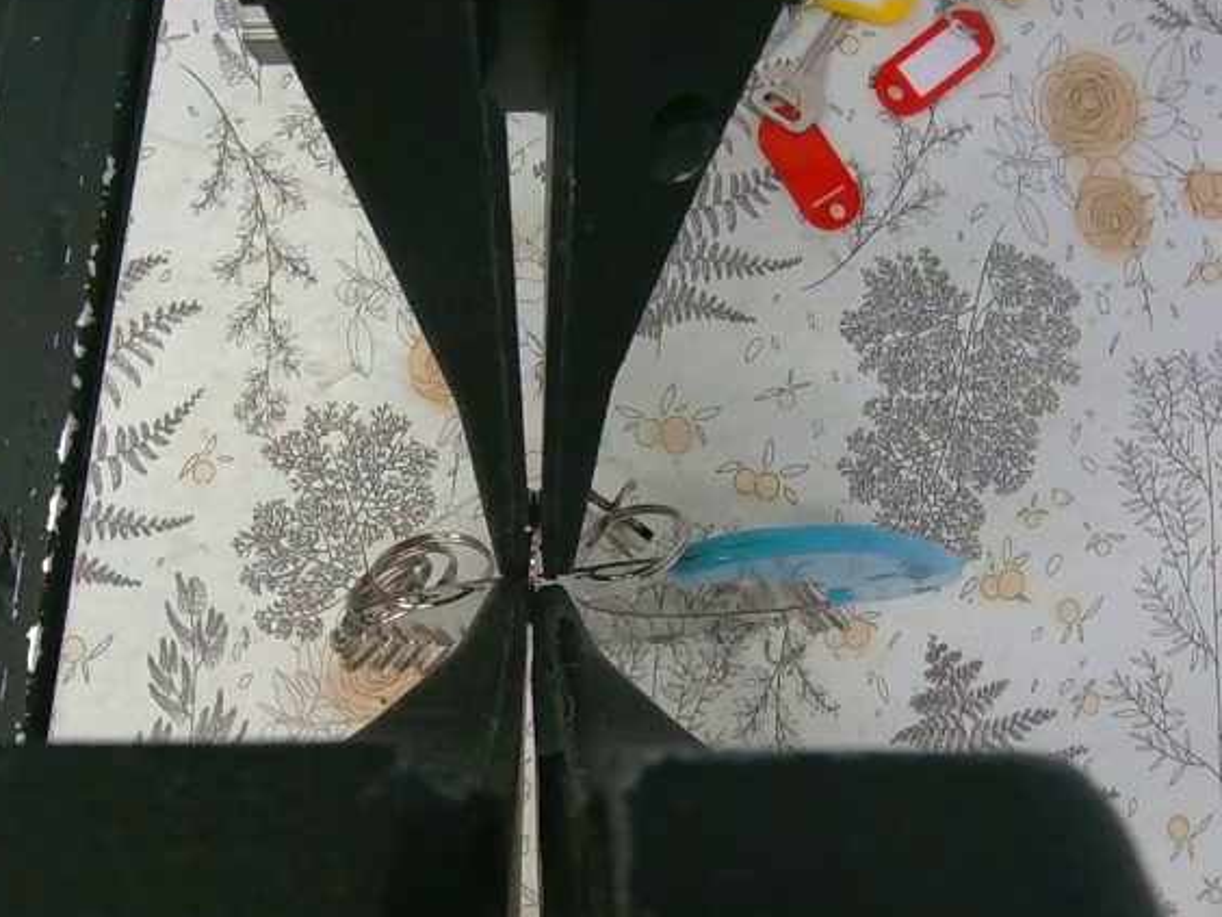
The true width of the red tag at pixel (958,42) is 2.2 centimetres.
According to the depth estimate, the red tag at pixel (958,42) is 30.3 centimetres from the camera.
